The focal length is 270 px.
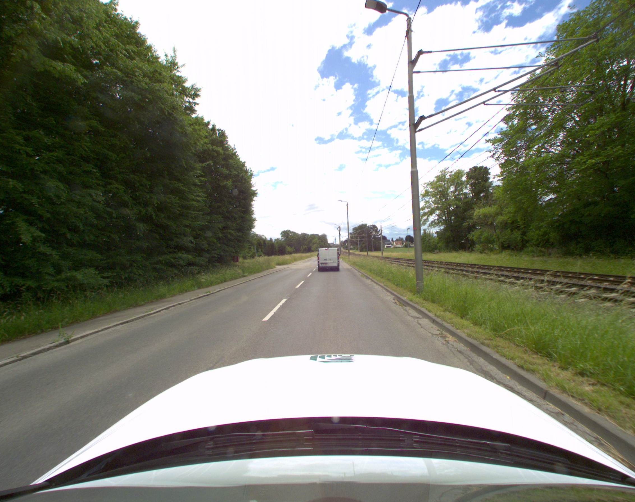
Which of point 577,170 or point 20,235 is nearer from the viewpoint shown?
point 20,235

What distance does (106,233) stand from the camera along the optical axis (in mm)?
11752

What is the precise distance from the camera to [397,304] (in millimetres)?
7793

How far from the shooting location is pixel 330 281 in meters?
14.7

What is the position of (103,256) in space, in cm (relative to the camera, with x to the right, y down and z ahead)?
(-889, 24, 1172)

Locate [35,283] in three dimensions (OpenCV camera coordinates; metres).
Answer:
(-8.41, 0.95, 8.52)

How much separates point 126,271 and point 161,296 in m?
2.70

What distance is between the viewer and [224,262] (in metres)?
26.8

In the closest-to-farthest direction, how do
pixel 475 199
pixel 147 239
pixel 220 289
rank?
pixel 220 289 → pixel 147 239 → pixel 475 199

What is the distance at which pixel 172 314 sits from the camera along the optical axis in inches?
319

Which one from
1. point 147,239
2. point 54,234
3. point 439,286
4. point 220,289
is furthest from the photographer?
point 147,239

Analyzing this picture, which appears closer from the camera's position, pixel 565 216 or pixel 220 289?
pixel 220 289

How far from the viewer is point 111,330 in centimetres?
652

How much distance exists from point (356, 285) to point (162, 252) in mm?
10447

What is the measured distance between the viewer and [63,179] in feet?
31.6

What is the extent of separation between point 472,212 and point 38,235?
43913 mm

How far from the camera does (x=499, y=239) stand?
3304 centimetres

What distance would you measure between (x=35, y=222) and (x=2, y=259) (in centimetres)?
134

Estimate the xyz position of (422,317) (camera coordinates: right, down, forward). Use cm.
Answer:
(243, 151, 620)

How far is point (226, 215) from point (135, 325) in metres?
17.5

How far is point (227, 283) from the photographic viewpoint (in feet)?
54.5

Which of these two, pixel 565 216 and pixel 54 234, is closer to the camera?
pixel 54 234

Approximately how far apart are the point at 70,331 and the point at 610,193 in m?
30.3
